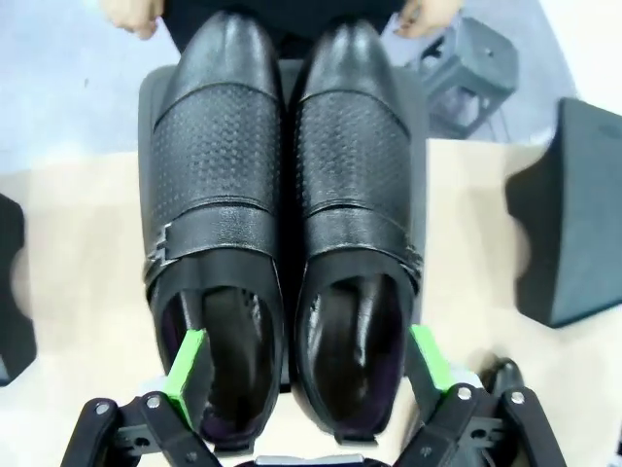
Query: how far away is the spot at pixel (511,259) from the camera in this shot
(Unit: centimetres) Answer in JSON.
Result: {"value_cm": 37.7}
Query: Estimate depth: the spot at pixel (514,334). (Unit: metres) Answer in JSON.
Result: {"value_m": 0.369}
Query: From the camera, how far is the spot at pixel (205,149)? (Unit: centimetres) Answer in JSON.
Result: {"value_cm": 17.2}
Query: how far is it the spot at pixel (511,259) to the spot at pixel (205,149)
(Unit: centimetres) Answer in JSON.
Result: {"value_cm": 36.8}
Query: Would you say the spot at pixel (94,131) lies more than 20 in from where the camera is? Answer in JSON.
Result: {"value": true}
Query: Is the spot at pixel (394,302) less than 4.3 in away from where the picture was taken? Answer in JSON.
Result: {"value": false}
